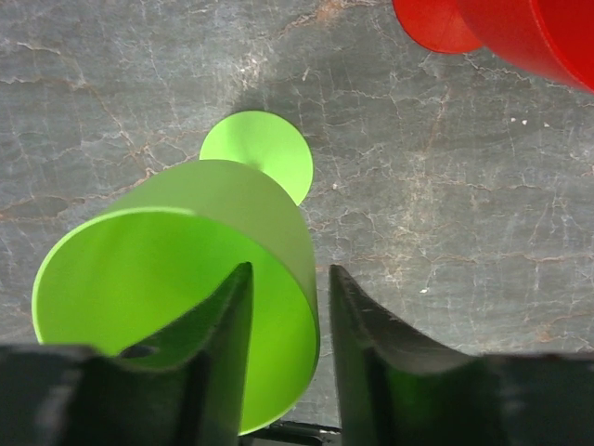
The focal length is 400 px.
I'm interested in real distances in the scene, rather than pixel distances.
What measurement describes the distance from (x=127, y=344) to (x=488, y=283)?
0.819ft

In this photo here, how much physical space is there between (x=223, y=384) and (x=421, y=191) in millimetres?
210

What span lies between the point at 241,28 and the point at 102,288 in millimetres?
166

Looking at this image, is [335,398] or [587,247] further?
[335,398]

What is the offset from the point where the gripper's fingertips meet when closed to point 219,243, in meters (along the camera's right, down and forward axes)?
(-0.031, -0.010, 0.019)

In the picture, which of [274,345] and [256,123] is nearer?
[274,345]

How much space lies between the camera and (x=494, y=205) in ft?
0.871

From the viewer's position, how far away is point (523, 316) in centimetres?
30.2

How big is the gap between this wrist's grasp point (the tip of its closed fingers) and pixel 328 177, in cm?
12.5

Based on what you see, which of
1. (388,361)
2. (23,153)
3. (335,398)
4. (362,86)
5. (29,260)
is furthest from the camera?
(335,398)

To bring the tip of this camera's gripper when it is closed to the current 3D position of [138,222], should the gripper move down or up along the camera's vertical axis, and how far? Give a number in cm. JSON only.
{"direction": "up", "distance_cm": 1.9}

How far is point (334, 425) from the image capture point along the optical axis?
36.3 cm

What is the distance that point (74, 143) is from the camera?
0.262m

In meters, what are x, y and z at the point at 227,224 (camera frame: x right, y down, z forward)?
(-0.016, 0.000, 0.096)

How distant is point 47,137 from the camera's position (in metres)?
0.260

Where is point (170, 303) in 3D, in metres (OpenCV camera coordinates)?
(-0.051, 0.032, 0.161)

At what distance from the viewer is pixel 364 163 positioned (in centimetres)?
25.8

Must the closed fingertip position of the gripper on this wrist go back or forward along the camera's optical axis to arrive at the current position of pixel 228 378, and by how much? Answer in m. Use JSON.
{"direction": "back", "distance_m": 0.055}

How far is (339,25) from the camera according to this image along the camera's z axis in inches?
8.84

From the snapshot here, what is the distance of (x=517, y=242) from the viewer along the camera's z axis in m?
0.276

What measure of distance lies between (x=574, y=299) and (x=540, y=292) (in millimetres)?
27

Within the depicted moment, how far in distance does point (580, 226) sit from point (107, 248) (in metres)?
0.289

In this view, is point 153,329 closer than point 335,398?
Yes

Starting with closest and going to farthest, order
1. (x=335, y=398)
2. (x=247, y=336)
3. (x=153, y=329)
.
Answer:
(x=247, y=336), (x=153, y=329), (x=335, y=398)

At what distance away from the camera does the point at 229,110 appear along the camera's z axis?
247mm

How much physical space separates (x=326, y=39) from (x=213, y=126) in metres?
0.085

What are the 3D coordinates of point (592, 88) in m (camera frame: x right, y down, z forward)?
(0.059, -0.027, 0.079)
